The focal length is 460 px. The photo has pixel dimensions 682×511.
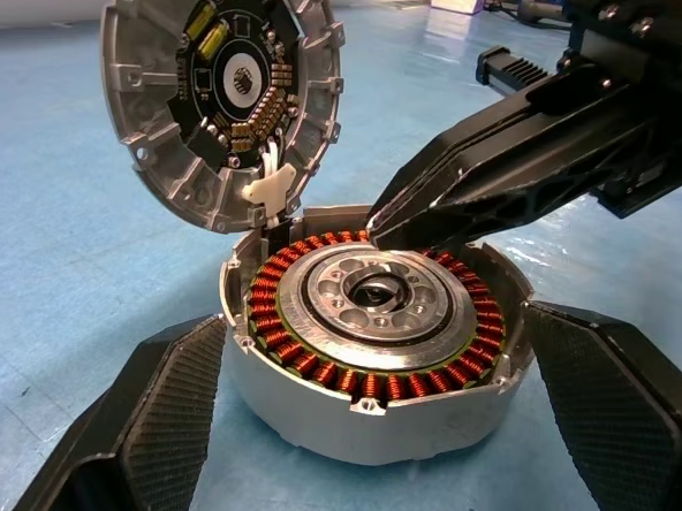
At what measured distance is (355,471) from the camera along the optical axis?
4.76 inches

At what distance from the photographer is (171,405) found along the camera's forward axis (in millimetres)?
73

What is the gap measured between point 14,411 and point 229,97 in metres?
0.108

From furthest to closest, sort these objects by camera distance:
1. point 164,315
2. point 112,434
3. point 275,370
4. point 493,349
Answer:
point 164,315, point 493,349, point 275,370, point 112,434

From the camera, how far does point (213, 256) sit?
7.47 inches

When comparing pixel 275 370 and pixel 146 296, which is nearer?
pixel 275 370

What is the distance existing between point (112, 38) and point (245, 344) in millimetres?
76

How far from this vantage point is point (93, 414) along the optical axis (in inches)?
2.56

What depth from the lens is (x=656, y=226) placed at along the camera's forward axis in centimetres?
25.8

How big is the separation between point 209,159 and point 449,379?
8.9 centimetres

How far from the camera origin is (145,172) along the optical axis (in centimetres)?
10.8

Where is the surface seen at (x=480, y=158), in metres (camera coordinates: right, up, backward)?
(0.034, 0.023, -0.110)

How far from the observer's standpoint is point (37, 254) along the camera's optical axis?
0.579ft

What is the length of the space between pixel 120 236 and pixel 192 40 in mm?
106

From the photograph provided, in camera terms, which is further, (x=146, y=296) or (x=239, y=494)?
(x=146, y=296)

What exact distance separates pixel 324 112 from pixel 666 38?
0.329ft

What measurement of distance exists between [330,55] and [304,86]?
16 mm

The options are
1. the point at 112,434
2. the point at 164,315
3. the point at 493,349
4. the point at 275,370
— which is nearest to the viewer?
the point at 112,434

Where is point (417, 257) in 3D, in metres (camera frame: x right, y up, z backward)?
(0.026, -0.001, -0.153)

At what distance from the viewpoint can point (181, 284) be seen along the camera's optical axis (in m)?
0.173

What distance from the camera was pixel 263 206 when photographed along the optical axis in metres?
0.146

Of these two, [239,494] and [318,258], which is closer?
[239,494]

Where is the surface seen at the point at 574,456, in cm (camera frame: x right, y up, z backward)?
(4.4, -3.8, -8.6)
